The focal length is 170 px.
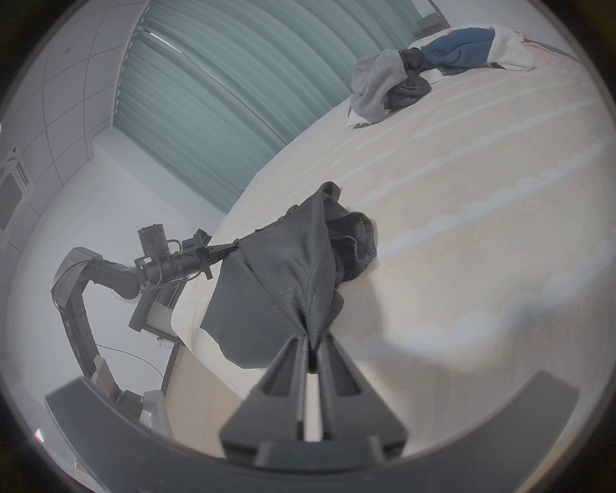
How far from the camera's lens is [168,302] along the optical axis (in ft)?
5.825

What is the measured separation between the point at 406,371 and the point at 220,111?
204.5 centimetres

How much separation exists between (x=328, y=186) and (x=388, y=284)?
0.535ft

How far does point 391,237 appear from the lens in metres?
0.133

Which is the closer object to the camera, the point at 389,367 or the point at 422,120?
the point at 389,367

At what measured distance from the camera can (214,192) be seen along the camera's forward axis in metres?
2.168

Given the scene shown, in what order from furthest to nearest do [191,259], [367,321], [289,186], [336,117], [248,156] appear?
[248,156] > [336,117] > [289,186] > [191,259] > [367,321]

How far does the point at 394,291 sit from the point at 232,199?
8.231ft

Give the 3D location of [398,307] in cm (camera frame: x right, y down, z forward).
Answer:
(5.9, 4.0, 9.7)

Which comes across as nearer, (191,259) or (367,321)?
(367,321)

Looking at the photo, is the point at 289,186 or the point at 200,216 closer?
the point at 289,186

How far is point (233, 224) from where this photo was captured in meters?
0.715

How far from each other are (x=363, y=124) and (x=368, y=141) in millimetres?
123

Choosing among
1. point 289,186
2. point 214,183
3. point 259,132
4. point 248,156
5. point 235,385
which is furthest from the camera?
point 214,183

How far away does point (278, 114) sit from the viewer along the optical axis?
4.112 ft

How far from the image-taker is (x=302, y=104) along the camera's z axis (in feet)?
3.800

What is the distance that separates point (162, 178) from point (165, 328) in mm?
2095

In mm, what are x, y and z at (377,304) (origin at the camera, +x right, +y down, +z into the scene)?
(49, 41, 109)

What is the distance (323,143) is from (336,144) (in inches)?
4.10

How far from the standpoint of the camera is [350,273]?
0.133 metres

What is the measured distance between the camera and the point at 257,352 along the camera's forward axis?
0.483 feet

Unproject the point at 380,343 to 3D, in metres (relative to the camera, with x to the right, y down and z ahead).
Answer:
(0.046, 0.061, 0.092)

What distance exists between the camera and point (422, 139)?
0.166 meters
